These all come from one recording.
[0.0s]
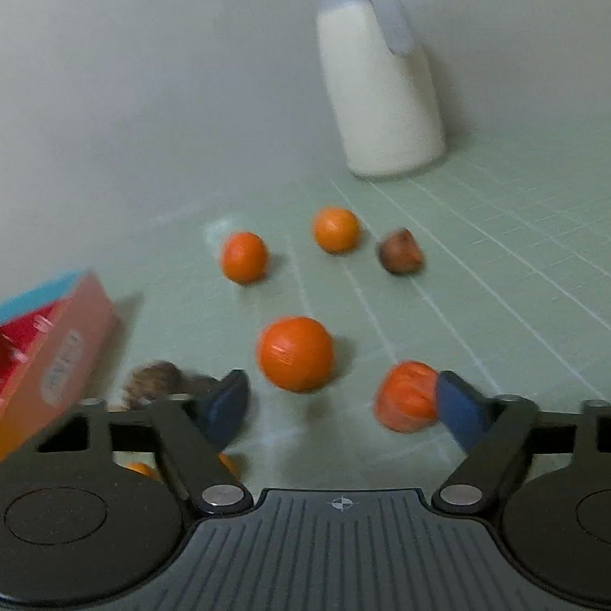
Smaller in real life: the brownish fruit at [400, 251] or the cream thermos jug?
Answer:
The brownish fruit
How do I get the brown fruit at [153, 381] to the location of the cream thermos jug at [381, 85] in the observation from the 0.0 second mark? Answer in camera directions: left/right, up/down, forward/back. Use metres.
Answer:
Right: 0.150 m / up: 0.263 m / forward: 0.184 m
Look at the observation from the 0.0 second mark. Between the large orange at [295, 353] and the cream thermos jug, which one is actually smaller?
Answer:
The large orange
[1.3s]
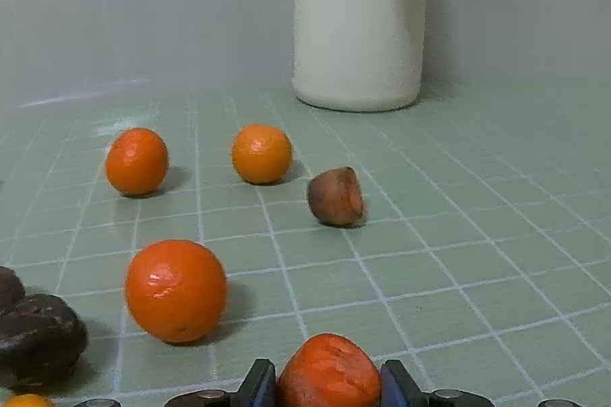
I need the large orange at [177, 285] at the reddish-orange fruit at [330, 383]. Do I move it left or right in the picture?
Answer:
Right
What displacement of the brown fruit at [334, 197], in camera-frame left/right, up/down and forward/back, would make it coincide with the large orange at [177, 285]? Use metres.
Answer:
Left: 0.055 m / down: 0.038 m / back: 0.081 m
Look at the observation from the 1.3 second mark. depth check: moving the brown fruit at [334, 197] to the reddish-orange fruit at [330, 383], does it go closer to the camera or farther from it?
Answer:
Closer
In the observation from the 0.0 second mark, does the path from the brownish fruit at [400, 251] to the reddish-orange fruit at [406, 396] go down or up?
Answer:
Down
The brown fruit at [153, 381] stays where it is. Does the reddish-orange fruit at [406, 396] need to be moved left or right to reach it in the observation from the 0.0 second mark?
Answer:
Left
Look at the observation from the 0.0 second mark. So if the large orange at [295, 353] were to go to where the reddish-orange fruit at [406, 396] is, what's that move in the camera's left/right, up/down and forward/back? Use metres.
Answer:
Right: 0.048 m / down: 0.013 m / back: 0.029 m
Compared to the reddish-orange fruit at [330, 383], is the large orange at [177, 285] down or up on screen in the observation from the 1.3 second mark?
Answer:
Up
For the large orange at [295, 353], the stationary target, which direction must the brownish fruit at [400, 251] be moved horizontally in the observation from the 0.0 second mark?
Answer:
Left
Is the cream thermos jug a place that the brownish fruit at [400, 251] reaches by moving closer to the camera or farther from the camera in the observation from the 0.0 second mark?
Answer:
Farther
